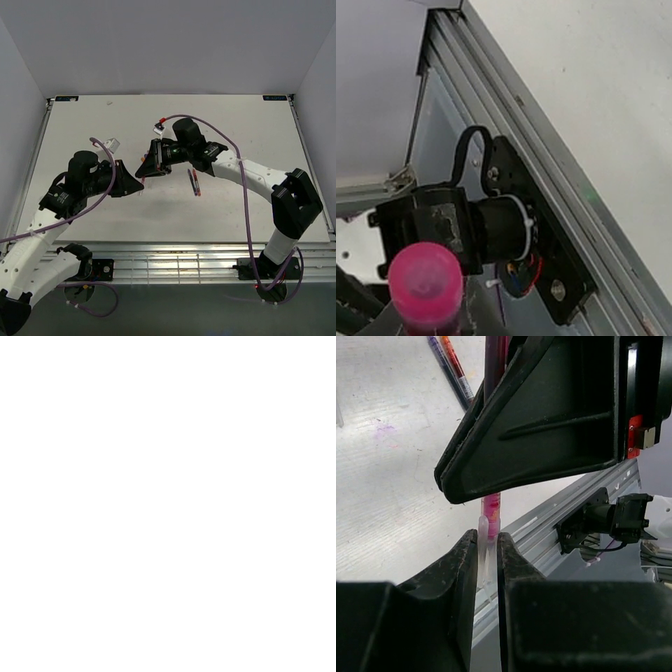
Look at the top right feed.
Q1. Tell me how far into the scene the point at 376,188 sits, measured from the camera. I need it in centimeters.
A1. That's 81.5 cm.

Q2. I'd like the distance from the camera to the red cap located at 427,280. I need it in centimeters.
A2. The camera is 8.0 cm from the red cap located at 427,280.

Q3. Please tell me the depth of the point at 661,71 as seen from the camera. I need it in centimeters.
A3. The depth is 35.3 cm.

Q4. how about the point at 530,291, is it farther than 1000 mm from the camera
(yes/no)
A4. no

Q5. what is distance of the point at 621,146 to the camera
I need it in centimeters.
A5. Its depth is about 39.0 cm.

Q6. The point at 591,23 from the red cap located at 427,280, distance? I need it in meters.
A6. About 0.364 m.

